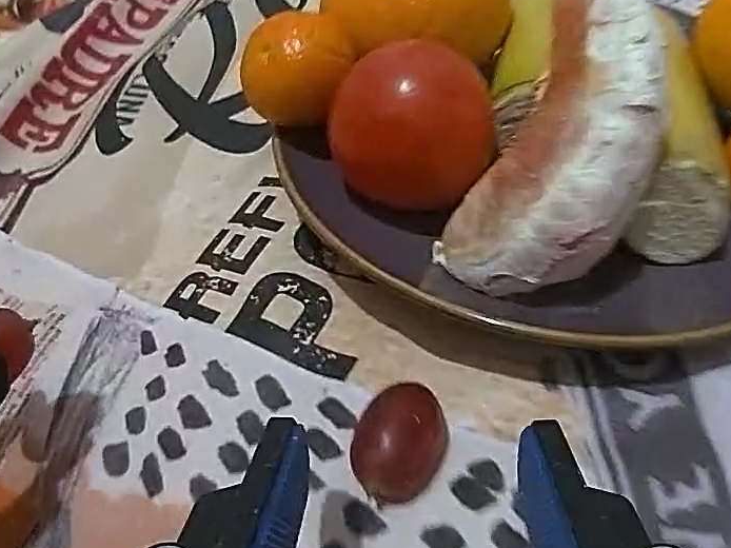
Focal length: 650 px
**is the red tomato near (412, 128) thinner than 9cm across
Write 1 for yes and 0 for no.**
1

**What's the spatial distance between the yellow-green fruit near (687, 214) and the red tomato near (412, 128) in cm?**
I get 7.7cm.

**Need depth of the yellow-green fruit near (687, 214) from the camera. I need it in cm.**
About 16.3cm from the camera.

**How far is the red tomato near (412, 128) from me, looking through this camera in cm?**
16.6cm from the camera.

